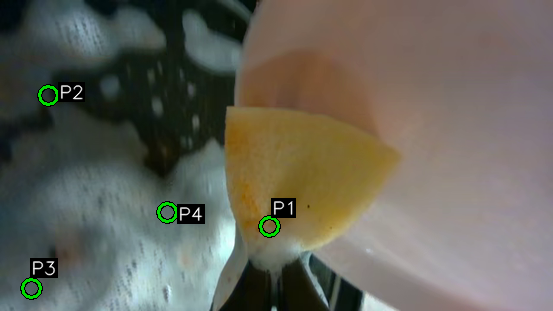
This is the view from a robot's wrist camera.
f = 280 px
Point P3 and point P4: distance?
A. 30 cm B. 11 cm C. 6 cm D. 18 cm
C
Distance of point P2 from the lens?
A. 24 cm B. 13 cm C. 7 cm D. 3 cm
B
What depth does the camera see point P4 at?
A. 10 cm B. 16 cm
B
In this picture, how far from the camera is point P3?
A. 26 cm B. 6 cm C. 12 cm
C
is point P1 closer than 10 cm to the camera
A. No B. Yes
B
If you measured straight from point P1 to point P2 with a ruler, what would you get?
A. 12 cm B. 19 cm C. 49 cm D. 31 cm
A
